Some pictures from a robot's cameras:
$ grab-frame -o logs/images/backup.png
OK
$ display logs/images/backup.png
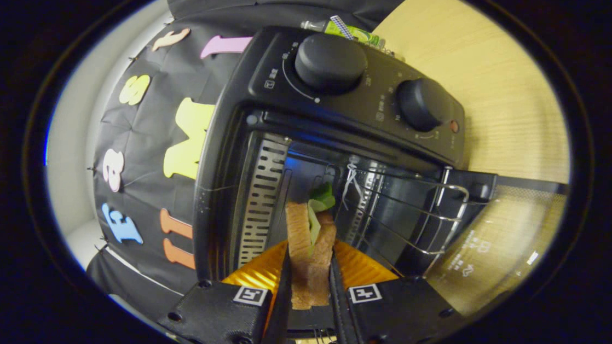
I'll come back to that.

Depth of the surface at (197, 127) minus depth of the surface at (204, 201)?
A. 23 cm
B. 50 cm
B.
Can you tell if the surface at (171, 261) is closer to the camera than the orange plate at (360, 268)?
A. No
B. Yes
A.
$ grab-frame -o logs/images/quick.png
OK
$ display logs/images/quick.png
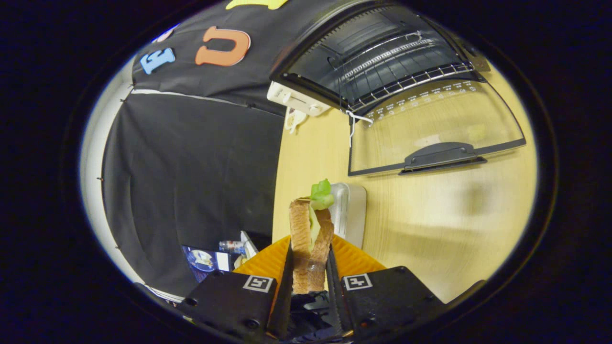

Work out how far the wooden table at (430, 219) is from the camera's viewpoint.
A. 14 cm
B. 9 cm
A.
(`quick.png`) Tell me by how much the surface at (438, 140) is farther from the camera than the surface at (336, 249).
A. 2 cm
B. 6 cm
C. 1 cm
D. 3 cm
D.
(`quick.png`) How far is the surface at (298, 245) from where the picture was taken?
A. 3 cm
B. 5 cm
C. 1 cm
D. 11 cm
D.
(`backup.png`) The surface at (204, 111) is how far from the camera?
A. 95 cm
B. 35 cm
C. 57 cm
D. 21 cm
C.
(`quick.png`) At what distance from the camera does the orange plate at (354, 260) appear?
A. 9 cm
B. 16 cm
A.
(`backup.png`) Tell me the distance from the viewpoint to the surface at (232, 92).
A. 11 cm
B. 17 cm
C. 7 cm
C.
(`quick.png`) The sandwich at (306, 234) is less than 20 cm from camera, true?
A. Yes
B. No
A.
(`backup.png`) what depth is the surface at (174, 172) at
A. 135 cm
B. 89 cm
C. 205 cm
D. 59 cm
D.
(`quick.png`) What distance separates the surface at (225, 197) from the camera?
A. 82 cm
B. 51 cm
A.
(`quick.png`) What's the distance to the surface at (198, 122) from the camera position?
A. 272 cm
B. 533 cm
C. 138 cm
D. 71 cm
D.
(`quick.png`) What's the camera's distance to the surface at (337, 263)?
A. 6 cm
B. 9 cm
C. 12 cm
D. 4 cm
B.
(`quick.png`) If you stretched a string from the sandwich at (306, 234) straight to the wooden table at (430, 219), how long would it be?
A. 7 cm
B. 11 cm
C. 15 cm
C.
